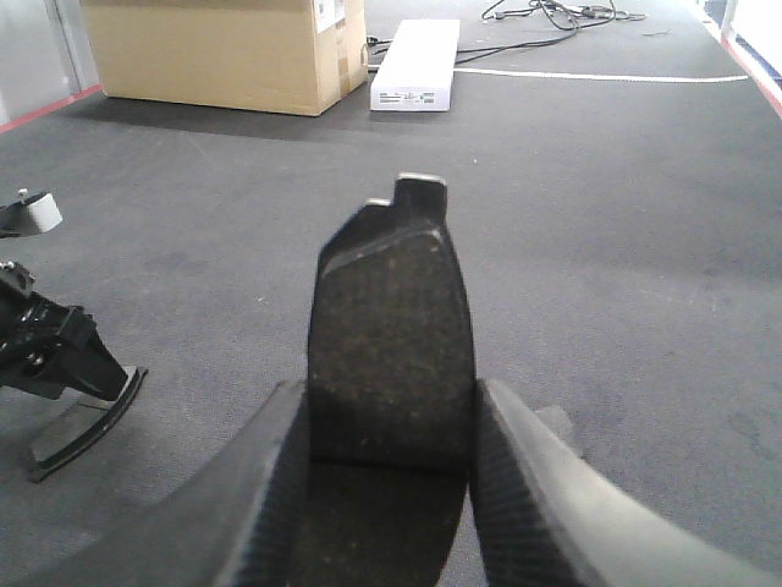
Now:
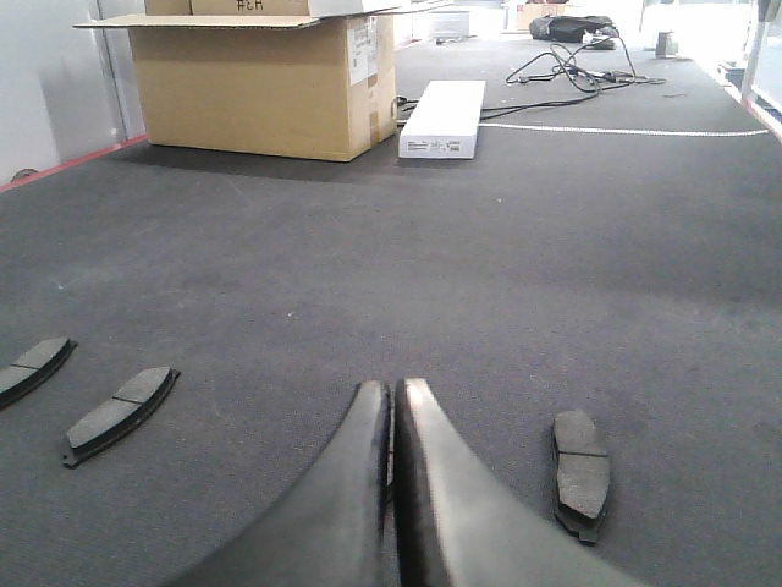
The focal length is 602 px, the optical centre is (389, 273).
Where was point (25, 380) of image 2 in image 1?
out of view
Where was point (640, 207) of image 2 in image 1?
[619, 167]
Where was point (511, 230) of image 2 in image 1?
[487, 196]
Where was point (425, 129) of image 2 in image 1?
[398, 79]
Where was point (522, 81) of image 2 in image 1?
[498, 17]
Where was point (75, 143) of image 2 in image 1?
[24, 97]
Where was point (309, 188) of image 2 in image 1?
[277, 149]
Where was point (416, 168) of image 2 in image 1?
[388, 122]
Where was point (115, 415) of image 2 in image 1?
[80, 423]
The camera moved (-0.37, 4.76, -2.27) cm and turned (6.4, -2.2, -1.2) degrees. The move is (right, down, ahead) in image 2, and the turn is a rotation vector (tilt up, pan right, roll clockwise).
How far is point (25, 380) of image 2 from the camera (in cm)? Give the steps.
In image 1: out of view, so can't triangulate
Depth by eye ≈ 50.7 cm
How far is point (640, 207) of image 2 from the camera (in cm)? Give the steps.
In image 1: (619, 167)
Lens distortion: small
Without the rotation = (619, 167) rotated by (-6.4, 2.2, 1.2) degrees = (644, 239)
Disparity in y = 239 - 207 = 32 px
Pixels from centre = 239 - 273 = -34 px
Depth = (focal length * move down - pixels from centre * move ahead) / disparity = (602 * 4.76 - (-34) * (-2.27)) / 32 = (2865.52 - 77.18) / 32 = 2788.34 / 32 = 87.1 cm
